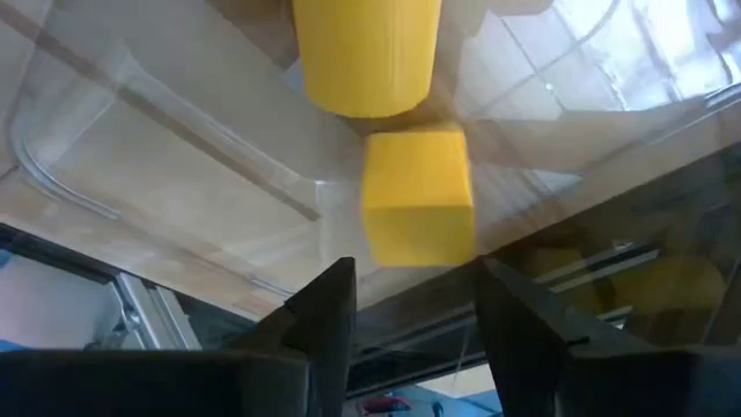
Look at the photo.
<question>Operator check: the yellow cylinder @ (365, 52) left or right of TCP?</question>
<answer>Left for the yellow cylinder @ (365, 52).</answer>
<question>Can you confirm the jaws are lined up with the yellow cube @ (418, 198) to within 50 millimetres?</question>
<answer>Yes.</answer>
